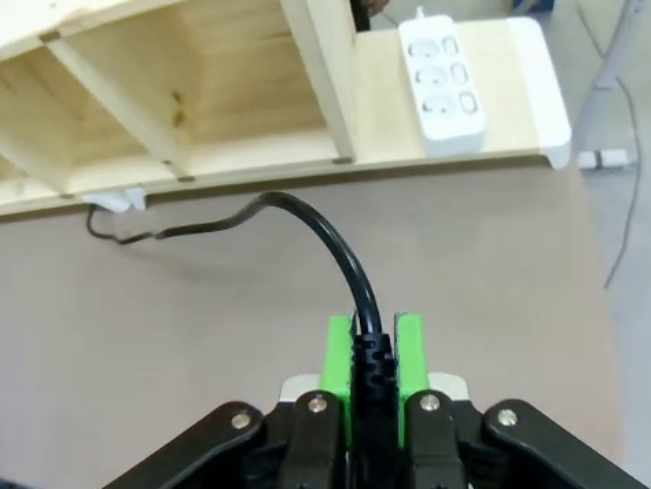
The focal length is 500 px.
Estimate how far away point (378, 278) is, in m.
0.554
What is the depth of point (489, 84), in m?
0.570
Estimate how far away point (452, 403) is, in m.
0.107
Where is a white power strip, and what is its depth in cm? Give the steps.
Location: (448, 103)
Opposite edges: (412, 92), (471, 79)
Size in pixels = sqrt((471 - 412)**2 + (92 - 79)**2) = 60 px
Real size ~ 6.8 cm
Distance from the camera = focal length * real size / size in pixels = 500 * 6.8 / 60 = 56.7 cm
